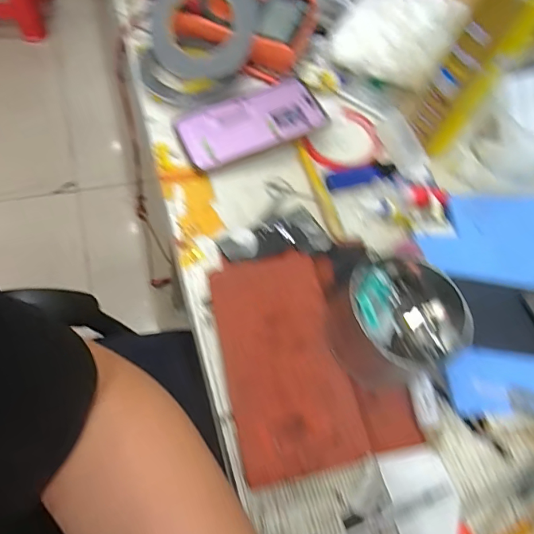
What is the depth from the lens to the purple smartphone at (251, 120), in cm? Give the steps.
Edge pixels: (182, 149), (315, 99)
Real size across the line of sight: about 15.9 cm
Apparent size = sqrt((315 - 182)^2 + (149 - 99)^2) = 142 px
Focal length: about 460 px
Depth = focal length * real size / apparent size = 460 * 15.9 / 142 = 51.5 cm
